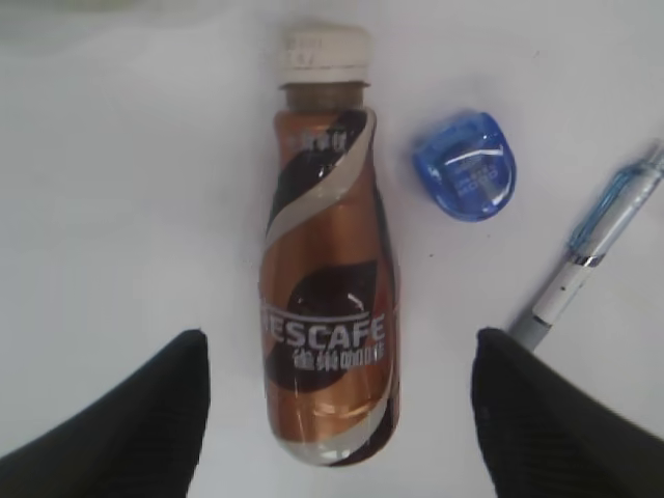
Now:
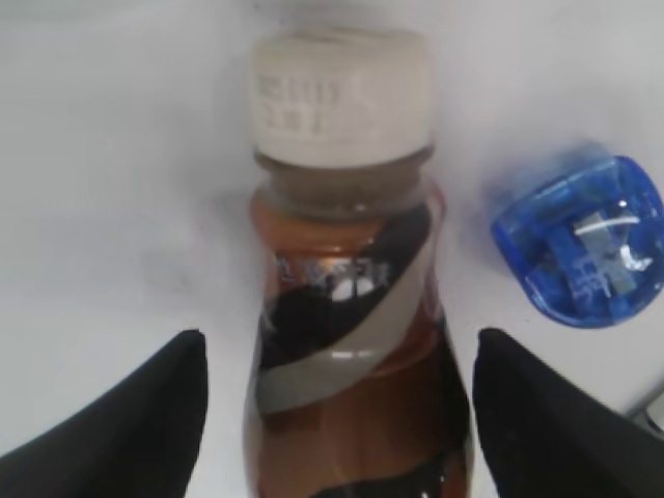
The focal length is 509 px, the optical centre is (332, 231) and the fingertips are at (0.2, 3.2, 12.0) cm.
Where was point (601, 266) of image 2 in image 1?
[472, 173]
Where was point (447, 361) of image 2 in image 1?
[381, 214]
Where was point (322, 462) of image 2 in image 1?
[309, 255]
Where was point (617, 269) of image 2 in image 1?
[482, 175]
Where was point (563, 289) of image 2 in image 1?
[452, 191]
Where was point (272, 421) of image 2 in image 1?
[284, 237]
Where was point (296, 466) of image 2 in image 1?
[295, 262]
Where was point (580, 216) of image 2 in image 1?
[462, 146]
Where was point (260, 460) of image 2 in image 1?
[276, 262]
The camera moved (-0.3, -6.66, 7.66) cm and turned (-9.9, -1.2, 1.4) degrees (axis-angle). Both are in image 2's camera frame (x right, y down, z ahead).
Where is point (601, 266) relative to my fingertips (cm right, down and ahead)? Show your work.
Match in image 1: (472, 173)
Lens distortion: small
With the camera's turn undone = (472, 173) rotated by (9.9, 1.2, -1.4) degrees = (486, 77)
Disparity in y = 77 − 266 = -189 px
Pixels from centre = 77 − 231 = -154 px
Depth = (focal length × move down − pixels from centre × move ahead) ÷ disparity = (509 × (-6.66) − (-154) × 7.66) ÷ (-189) = (-3389.94 − (-1179.64)) ÷ (-189) = -2210.3 ÷ (-189) = 11.7 cm
Right of the camera = (x − centre x) × depth ÷ focal length = (601 − 332) × 11.7 ÷ 509 = 6.2 cm
Down from the camera = (y − centre y) × depth ÷ focal length = (266 − 231) × 11.7 ÷ 509 = 0.8 cm
From the fingertips = (right, down, depth) − fingertips = (6.2, 0.8, 11.7) − (0.2, 3.2, 12.0) = (6.0, -2.4, -0.3) cm
Between the fingers? no
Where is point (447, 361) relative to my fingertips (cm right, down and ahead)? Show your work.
Match in image 1: (381, 214)
Lens distortion: small
With the camera's turn undone = (381, 214) rotated by (9.9, 1.2, -1.4) degrees = (391, 123)
Disparity in y = 123 − 361 = -238 px
Pixels from centre = 123 − 231 = -108 px
Depth = (focal length × move down − pixels from centre × move ahead) ÷ disparity = (509 × (-6.66) − (-108) × 7.66) ÷ (-238) = (-3389.94 − (-827.28)) ÷ (-238) = -2562.66 ÷ (-238) = 10.8 cm
Right of the camera = (x − centre x) × depth ÷ focal length = (447 − 332) × 10.8 ÷ 509 = 2.4 cm
Down from the camera = (y − centre y) × depth ÷ focal length = (361 − 231) × 10.8 ÷ 509 = 2.8 cm
From the fingertips = (right, down, depth) − fingertips = (2.4, 2.8, 10.8) − (0.2, 3.2, 12.0) = (2.2, -0.4, -1.2) cm
Between the fingers? maybe
